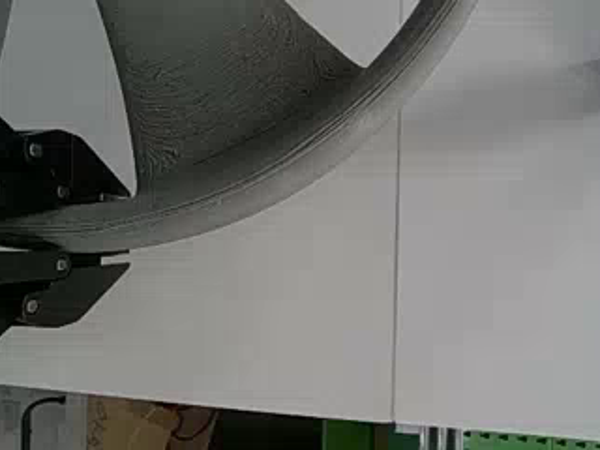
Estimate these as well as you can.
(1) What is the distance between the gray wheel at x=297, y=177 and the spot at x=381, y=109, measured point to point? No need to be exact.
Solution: 29 mm
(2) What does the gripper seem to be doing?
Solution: Gripping a curved gray rim
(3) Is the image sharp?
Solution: No, slightly blurry and grainy
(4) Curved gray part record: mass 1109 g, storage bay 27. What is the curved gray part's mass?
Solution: The curved gray part's mass is 1109 g.
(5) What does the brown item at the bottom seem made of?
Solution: Cardboard
